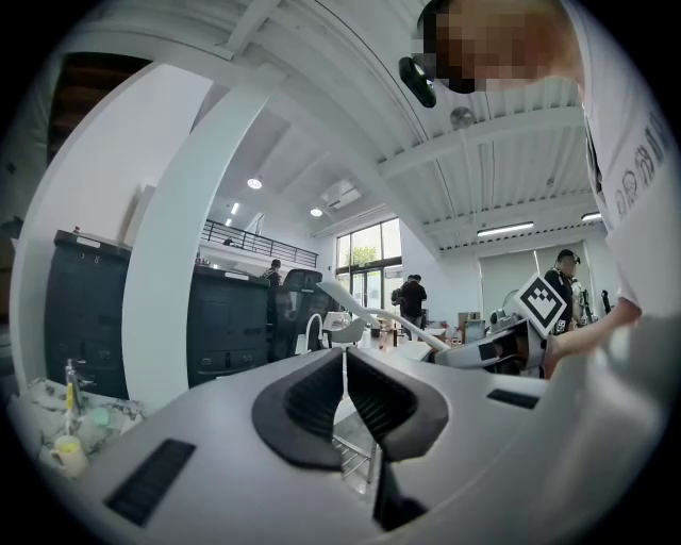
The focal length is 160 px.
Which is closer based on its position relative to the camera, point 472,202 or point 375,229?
point 472,202

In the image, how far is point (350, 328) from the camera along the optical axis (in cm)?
150.4

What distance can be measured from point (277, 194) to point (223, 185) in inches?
74.07

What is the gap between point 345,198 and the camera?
547.1 centimetres

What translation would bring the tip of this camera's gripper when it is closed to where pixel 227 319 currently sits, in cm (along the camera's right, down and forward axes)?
(-59.2, 20.4, 60.8)

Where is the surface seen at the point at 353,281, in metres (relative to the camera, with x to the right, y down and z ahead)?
(0.555, 0.431, 6.241)

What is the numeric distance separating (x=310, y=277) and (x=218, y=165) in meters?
0.910

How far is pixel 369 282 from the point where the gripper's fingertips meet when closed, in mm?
5887

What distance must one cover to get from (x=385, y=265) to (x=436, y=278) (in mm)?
1799

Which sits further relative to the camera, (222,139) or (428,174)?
(428,174)

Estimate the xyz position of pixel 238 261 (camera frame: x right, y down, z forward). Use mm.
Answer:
(-3378, -310, 4886)

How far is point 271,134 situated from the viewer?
3.047 metres

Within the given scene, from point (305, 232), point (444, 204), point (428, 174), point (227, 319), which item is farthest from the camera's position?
point (305, 232)

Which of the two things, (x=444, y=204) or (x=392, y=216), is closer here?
(x=444, y=204)

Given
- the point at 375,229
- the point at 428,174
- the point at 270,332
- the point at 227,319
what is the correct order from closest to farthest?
the point at 227,319 < the point at 270,332 < the point at 428,174 < the point at 375,229

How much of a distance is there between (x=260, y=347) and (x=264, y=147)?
4.771 metres

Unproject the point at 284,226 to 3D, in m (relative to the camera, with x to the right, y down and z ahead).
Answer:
(-2.191, -1.773, 6.110)

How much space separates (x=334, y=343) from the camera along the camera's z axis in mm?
1480

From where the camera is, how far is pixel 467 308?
11.630 feet

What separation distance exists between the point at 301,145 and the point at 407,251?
4.275m

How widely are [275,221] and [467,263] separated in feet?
21.575

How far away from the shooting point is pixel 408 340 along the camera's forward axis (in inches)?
66.19

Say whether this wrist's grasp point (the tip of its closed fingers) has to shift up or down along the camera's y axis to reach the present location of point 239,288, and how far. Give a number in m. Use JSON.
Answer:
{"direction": "down", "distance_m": 0.048}

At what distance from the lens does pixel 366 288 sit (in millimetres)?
5909

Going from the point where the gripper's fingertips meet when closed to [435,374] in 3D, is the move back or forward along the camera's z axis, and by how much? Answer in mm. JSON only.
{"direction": "back", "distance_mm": 49}

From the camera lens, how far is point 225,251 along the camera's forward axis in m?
4.618

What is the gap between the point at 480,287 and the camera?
343.3 centimetres
